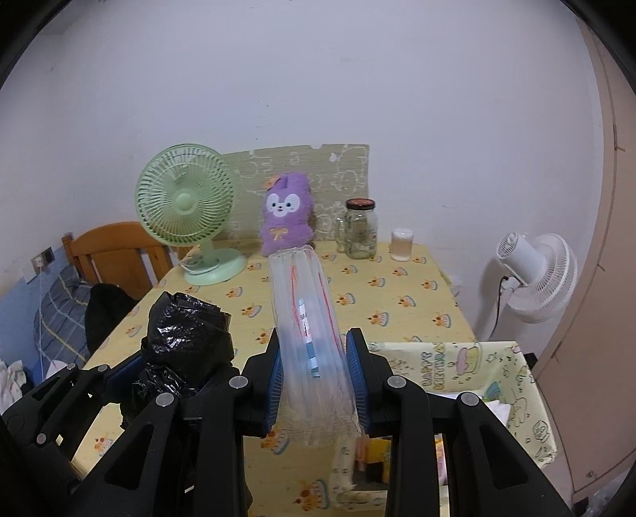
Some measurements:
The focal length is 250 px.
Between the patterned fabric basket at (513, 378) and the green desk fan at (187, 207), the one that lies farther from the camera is the green desk fan.
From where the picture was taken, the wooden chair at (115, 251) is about 0.774 metres away.
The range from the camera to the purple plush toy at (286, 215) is 0.586 metres.
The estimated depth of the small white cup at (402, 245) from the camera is 0.569 metres.
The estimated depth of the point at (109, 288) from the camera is 0.673 metres.
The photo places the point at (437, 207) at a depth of 0.626 metres.
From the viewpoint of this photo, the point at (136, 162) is 0.614 metres away.
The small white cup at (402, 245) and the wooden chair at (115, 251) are 1.072 metres apart.
